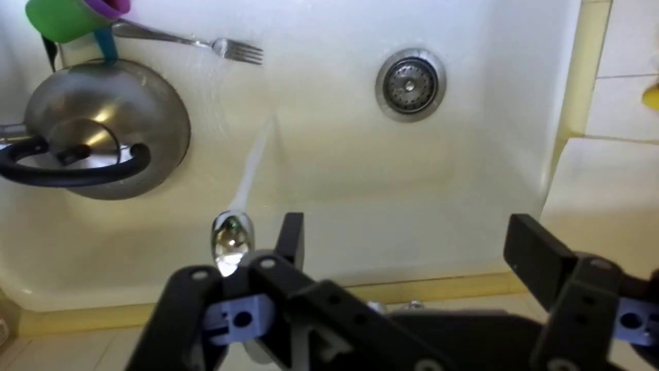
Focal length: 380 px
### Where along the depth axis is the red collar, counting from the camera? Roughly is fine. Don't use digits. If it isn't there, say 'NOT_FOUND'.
NOT_FOUND

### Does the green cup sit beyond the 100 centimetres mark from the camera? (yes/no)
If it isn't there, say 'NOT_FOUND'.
no

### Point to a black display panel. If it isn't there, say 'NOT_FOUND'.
NOT_FOUND

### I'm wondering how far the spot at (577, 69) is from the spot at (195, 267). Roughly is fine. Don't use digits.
forty-eight centimetres

